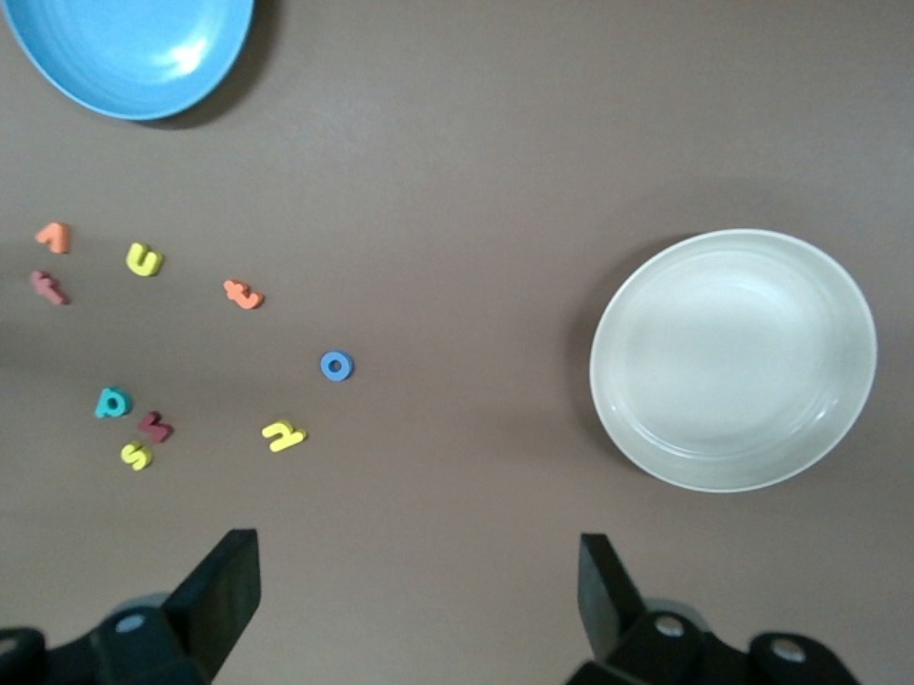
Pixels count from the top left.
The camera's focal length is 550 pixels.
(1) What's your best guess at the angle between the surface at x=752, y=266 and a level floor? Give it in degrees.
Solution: 17
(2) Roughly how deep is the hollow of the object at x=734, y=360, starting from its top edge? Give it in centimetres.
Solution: 2
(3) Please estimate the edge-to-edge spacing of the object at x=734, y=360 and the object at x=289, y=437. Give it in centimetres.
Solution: 24
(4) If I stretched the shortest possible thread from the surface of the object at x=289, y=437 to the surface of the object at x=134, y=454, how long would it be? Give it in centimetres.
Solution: 12
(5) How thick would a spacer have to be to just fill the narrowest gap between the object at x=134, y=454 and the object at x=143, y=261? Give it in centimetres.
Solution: 16
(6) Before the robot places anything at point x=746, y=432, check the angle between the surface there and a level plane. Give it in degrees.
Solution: 6
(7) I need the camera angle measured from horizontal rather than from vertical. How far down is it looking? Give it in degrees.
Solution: 75
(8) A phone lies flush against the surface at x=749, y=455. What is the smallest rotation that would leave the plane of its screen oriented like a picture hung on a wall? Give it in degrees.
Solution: 64
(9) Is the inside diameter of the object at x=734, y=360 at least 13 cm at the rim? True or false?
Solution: true
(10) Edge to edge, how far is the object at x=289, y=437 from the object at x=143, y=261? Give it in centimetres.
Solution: 16
